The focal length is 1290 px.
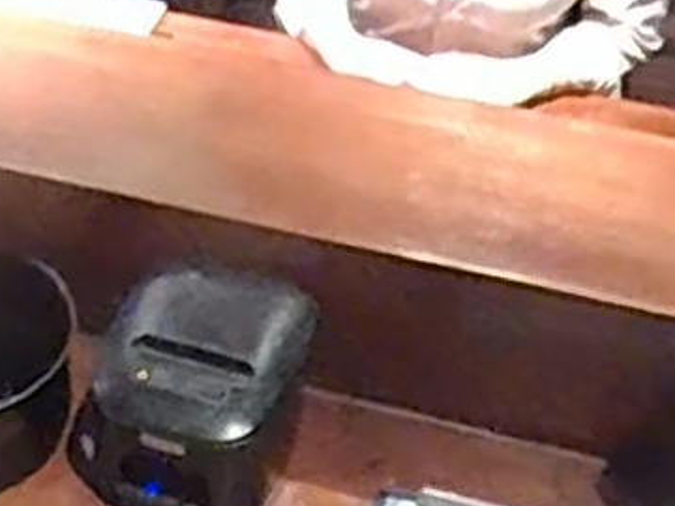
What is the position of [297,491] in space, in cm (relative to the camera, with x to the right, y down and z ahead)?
(-3.0, 17.3, 93.5)

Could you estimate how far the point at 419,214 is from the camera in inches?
38.50

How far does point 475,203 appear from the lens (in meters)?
0.996

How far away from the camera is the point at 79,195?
96.5 cm

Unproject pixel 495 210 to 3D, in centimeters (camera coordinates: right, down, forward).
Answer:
(12.0, -3.2, 99.4)

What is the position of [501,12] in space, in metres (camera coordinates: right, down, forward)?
(0.187, -0.278, 1.501)

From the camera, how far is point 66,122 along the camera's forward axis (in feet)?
3.883

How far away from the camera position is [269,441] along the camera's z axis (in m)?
0.942

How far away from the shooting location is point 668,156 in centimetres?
109.1

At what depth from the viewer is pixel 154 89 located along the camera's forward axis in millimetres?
1197

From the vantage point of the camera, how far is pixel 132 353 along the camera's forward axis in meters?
0.872

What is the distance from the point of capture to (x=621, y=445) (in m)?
0.986
